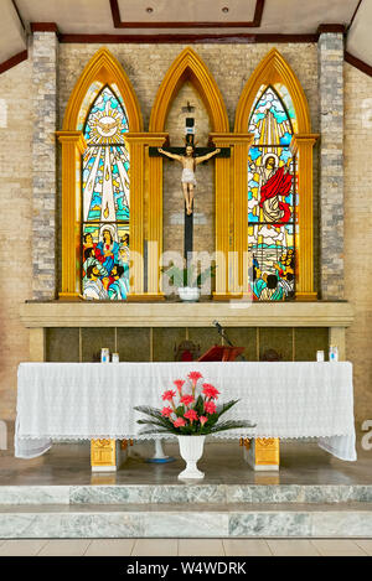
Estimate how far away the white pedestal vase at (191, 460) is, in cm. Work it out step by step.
Edges: (191, 435), (191, 481)
Physical span: about 40.5 cm
Span in the image = 481 - 435 = 46 px
Focal length: about 730 px
Distance from the camera = focal length * physical span / span in the image = 730 * 40.5 / 46 = 642.7 cm
